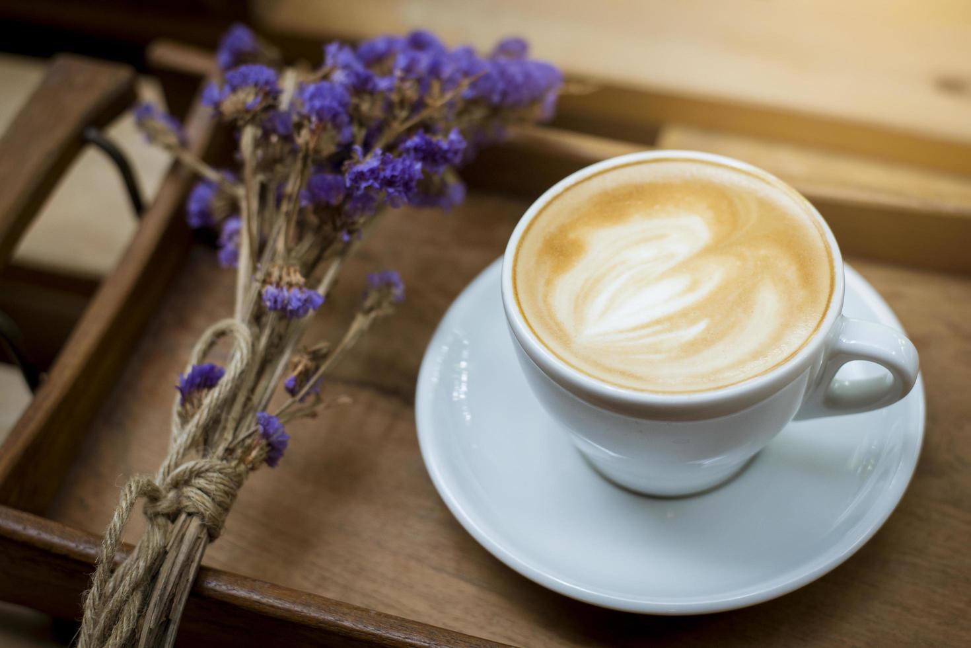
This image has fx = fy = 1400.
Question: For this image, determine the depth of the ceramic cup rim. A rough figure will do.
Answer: About 15 inches

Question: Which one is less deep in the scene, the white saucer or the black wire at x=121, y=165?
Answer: The white saucer

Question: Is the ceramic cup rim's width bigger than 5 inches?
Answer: No

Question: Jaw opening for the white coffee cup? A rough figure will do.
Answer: About 4 inches

